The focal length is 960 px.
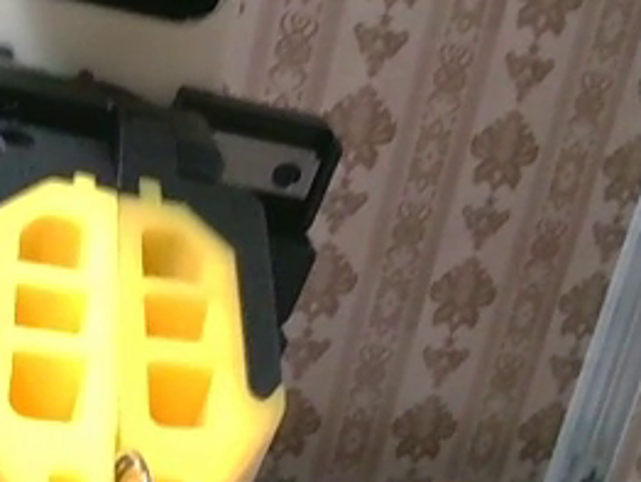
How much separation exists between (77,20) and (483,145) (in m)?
0.694

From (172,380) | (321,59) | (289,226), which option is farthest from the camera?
(321,59)

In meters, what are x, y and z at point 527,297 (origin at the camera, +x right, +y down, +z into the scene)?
(0.187, 0.050, 0.911)

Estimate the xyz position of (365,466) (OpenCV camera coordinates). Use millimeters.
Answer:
(39, 207, 910)

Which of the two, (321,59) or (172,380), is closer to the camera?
(172,380)

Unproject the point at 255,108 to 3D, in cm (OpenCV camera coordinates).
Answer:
(-1.3, -2.7, 19.0)

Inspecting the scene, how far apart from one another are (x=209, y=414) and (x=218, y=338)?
1.2cm

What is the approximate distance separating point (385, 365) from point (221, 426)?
75.1 cm

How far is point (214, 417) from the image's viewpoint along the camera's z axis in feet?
0.443

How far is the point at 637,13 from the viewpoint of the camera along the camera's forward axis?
84.3 centimetres

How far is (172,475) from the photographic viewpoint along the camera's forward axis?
0.125 m

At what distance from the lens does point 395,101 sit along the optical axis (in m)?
0.783

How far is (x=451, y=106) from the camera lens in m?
0.806

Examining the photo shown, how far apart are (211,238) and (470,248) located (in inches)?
28.65

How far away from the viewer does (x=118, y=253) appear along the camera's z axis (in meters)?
0.144

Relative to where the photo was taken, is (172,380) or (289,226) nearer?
(172,380)

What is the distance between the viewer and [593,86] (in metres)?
0.853

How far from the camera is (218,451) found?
0.131 m

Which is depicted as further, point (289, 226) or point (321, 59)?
point (321, 59)

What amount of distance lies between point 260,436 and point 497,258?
76.2 centimetres

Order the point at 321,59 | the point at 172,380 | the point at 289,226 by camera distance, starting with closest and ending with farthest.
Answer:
the point at 172,380 < the point at 289,226 < the point at 321,59

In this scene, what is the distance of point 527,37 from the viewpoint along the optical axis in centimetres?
81.0

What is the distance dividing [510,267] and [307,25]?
0.306 m
